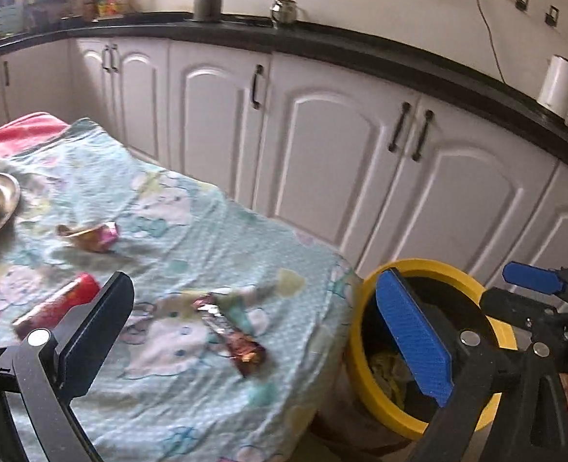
Given 58 cm, is the surface at (264,345) nearer the camera than that?
yes
Distance from camera to the surface at (14,137) minus distance to the surface at (275,421): what is it? Measure in cm.
around 22.1 cm
What distance separates the surface at (272,147) from the camera? Measure in cm.
around 84.7 cm
Estimate the camera's range to the surface at (219,93). Measure in cm.
around 82.7 cm
What's the distance to the surface at (43,63) from the camera position? Measure in cm.
around 95.4 cm
Calculate the distance from the surface at (239,173) to the surface at (43,63). Measure in cm.
around 121.7 cm
What is the true 3D distance from the surface at (275,421) to the surface at (14,137)? Measure in cm.
around 67.8 cm
